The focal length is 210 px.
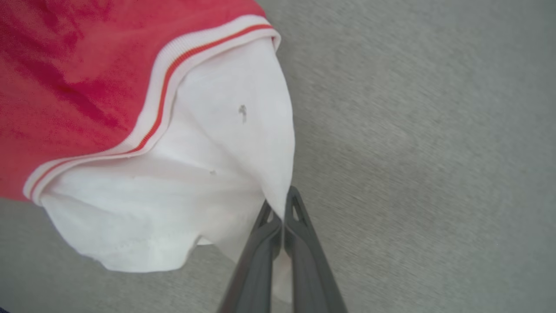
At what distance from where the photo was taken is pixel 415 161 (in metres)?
0.141

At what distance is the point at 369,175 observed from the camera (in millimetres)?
138

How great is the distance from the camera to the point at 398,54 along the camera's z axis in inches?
5.51

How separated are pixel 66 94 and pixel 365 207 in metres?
0.195

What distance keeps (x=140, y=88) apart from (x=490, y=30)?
0.245 metres

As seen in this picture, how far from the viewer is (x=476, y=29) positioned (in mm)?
150

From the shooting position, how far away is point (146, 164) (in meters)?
0.121

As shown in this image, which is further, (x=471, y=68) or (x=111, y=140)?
(x=471, y=68)

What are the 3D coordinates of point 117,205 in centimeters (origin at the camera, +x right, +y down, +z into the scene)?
(-9.0, 2.8, 12.0)

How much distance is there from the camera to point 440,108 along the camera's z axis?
0.143m

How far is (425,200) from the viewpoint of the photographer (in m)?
0.142

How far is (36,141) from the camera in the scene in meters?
0.117

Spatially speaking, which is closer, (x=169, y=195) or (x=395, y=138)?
(x=169, y=195)

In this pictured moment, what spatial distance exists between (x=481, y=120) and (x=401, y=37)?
8.1cm

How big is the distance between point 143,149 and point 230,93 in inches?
2.35

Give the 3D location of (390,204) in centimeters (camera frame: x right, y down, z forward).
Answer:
(7.4, 3.1, 14.0)

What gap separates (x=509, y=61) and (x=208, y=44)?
0.215 metres

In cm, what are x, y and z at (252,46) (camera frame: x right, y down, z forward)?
(-1.3, -5.8, 11.2)

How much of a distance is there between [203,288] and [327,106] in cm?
14.1

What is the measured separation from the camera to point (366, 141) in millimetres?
137

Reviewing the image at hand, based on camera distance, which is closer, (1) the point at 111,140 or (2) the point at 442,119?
(1) the point at 111,140
